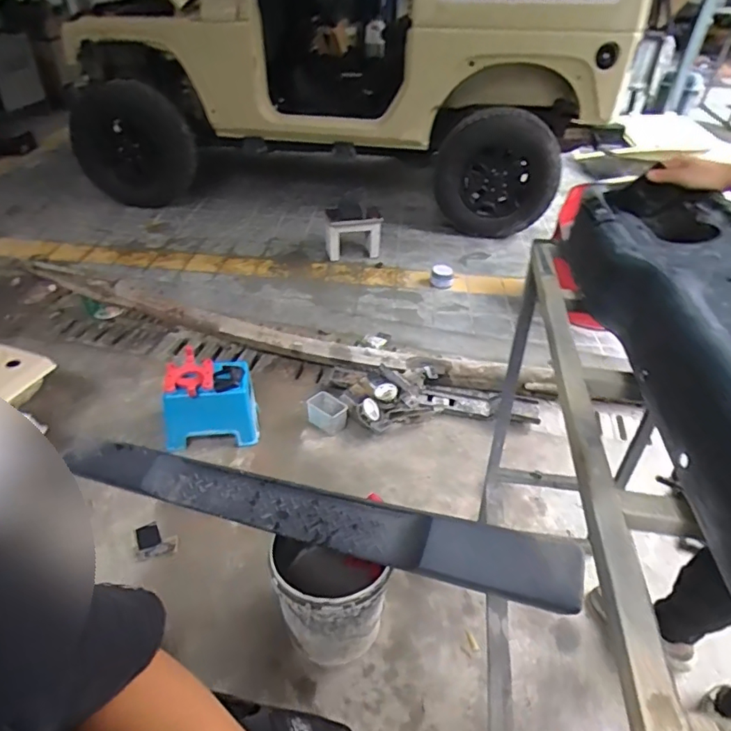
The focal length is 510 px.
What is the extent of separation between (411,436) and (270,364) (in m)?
0.777

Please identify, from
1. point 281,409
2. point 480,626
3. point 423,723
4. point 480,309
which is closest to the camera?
point 423,723

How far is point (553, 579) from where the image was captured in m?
1.078

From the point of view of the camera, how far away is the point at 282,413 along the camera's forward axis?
2142 mm

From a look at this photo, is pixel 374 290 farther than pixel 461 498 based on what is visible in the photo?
Yes

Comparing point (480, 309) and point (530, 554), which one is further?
point (480, 309)

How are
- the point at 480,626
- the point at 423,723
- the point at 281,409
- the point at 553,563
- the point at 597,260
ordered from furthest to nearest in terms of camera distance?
the point at 281,409, the point at 480,626, the point at 423,723, the point at 553,563, the point at 597,260

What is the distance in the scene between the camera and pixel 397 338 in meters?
2.472

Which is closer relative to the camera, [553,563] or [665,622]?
[553,563]

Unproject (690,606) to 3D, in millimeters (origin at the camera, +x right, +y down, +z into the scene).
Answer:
(783, 582, 1223)

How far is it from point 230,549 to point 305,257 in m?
1.764

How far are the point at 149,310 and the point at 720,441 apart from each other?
8.060ft

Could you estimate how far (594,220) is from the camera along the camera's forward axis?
0.837m

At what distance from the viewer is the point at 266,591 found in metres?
1.521

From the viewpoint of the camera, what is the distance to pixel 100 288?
8.414 ft

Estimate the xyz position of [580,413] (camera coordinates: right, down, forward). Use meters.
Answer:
(0.289, 0.064, 0.684)

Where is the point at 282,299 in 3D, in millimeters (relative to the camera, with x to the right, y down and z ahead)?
(-427, -341, 2604)

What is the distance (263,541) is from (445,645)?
619 mm

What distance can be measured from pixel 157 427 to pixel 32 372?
0.511m

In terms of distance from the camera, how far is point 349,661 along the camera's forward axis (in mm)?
1326

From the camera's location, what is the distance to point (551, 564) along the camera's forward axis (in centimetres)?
110.5

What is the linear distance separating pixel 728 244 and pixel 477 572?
78.7 cm

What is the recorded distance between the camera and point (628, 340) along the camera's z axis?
0.700 meters
